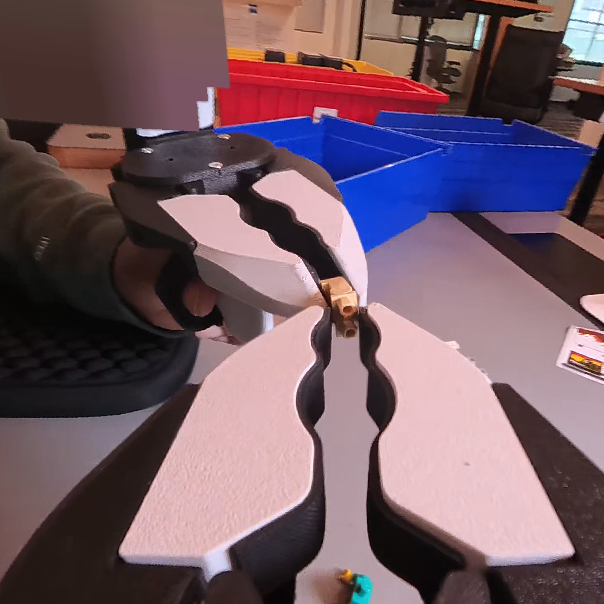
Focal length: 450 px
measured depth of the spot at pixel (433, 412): 84mm
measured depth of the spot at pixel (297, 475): 73mm
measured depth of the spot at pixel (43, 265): 338mm
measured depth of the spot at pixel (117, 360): 311mm
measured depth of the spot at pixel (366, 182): 448mm
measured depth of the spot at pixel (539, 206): 706mm
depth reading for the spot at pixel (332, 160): 706mm
